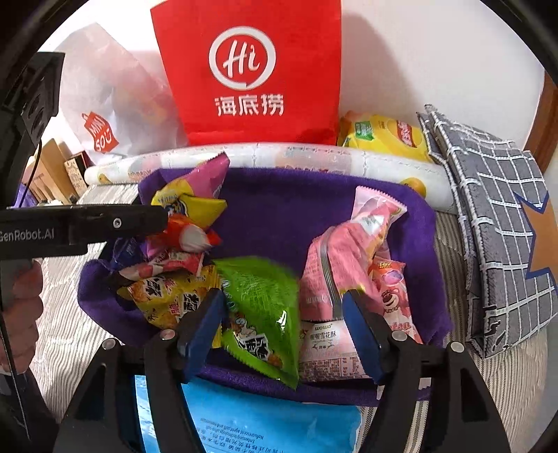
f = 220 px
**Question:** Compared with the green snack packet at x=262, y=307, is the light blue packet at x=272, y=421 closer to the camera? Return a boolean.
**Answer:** True

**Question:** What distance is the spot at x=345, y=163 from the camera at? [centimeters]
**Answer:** Approximately 21.7 centimeters.

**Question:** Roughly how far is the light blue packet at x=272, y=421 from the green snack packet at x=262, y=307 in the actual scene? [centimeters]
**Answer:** approx 6.8 centimeters

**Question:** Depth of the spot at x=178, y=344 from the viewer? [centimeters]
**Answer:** Depth: 6.6 centimeters.

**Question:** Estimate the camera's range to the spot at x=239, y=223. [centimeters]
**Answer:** Estimated at 22.6 centimeters.

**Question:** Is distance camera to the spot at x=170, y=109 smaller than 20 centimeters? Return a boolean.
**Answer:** False

